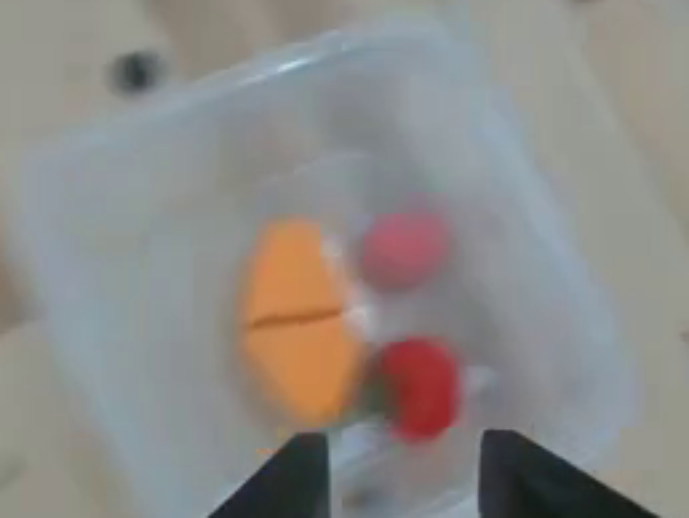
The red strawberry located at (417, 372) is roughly 1.2 in across.
